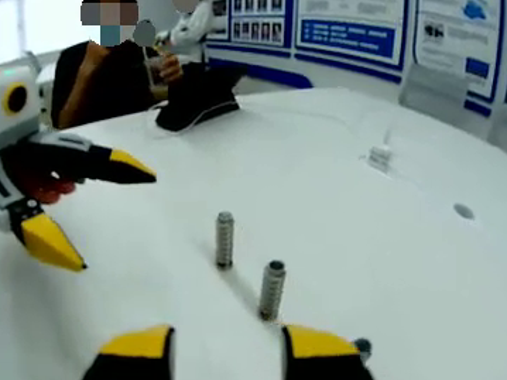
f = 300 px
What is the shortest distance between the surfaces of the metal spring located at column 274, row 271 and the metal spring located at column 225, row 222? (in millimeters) 58
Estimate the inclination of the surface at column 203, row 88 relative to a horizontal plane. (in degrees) 61
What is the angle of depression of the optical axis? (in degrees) 30
